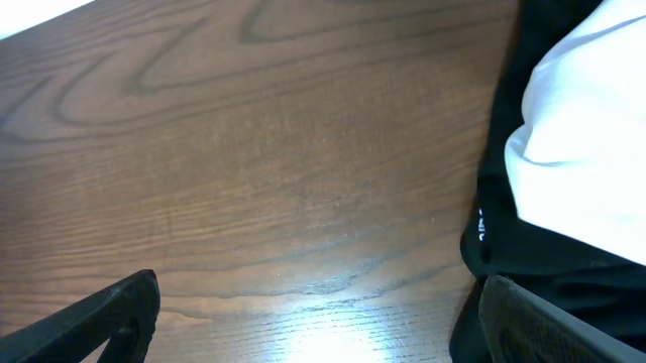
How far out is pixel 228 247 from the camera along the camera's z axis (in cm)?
30.4

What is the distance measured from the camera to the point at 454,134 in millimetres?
255

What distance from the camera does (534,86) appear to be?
8.19 inches

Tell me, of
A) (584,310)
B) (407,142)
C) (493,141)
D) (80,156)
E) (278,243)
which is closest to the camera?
(584,310)

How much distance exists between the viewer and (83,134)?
1.153ft

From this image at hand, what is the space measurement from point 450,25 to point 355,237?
18.6 cm

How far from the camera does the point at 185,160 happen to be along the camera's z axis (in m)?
0.318

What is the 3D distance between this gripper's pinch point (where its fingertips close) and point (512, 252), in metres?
0.164

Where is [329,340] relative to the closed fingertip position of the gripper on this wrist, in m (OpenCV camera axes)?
(0.008, 0.102, 0.183)

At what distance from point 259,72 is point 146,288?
0.247 m

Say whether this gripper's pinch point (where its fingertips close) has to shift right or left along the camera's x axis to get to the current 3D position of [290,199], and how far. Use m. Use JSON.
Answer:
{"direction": "left", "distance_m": 0.026}

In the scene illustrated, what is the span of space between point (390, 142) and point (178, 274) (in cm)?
23.7

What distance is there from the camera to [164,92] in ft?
1.067

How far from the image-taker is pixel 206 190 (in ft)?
1.021

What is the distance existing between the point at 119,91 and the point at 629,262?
1.440 ft

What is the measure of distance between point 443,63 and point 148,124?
282 mm

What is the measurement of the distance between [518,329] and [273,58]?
0.910ft

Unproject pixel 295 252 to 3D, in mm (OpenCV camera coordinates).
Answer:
(-22, 64, 288)

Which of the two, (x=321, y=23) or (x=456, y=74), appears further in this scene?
(x=321, y=23)

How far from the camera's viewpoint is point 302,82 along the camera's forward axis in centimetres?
28.8

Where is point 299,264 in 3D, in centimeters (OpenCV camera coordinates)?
(-1.8, 7.4, 28.6)

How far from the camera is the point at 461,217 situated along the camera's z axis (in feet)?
0.829

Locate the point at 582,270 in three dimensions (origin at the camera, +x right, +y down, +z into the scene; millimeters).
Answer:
(158, 55, 195)

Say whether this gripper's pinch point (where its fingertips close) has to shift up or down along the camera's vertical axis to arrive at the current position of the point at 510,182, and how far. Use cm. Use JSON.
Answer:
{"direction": "up", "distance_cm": 3.4}

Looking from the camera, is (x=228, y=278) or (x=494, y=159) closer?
(x=494, y=159)

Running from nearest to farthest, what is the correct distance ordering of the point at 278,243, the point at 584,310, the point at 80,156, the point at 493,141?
the point at 584,310 < the point at 493,141 < the point at 278,243 < the point at 80,156

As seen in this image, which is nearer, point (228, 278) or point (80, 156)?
point (228, 278)
